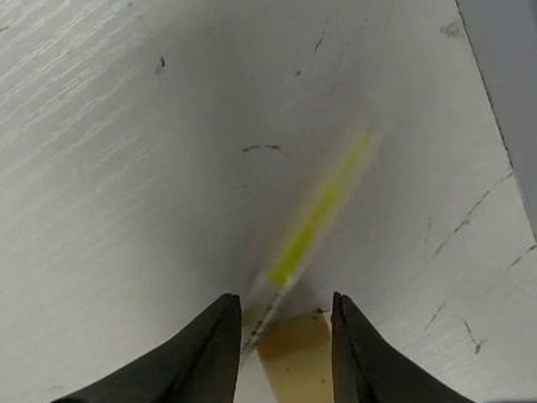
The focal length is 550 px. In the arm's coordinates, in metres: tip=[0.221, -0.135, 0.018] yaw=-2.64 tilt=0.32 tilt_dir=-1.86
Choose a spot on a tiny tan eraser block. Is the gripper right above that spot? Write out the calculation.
Tiny tan eraser block: pixel (295, 345)
Going straight down, the gripper lands at: (279, 285)
Gap right in the picture: about 0.003 m
Gap up in the picture: about -0.018 m
Picture right, in the arm's axes = (cos(yaw), sin(yaw)) = (cos(-2.64), sin(-2.64)) = (-0.877, -0.481)
Picture up, in the arm's axes = (-sin(yaw), cos(yaw)) = (0.481, -0.877)
Move = gap right * picture right + gap up * picture up = 0.003 * (-0.877, -0.481) + (-0.018) * (0.481, -0.877) = (-0.011, 0.014) m
Goal = tip + move = (0.221, -0.135) + (-0.011, 0.014) = (0.210, -0.121) m
Length of the move = sqrt((-0.011)^2 + 0.014^2) = 0.018 m
Lined up (within 0.02 m)? 0.018 < 0.02, so yes
